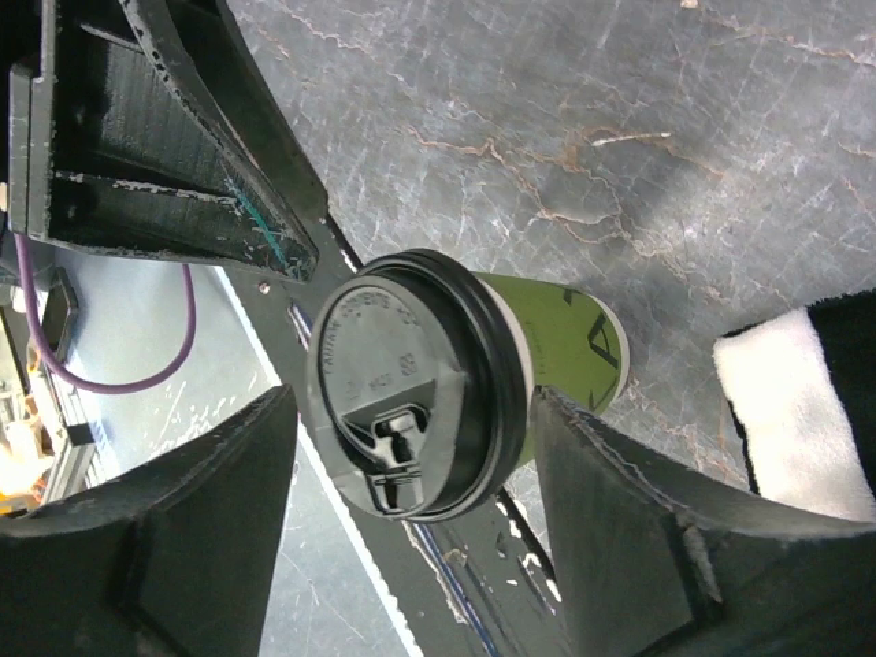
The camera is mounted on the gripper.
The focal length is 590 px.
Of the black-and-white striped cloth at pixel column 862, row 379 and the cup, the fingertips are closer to the cup.
